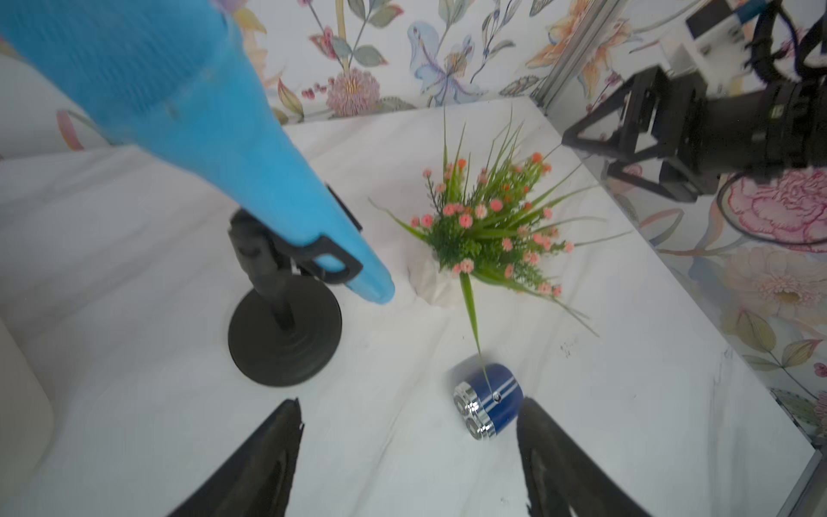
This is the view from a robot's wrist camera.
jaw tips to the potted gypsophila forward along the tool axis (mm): 156
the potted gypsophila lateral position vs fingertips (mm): right by 65
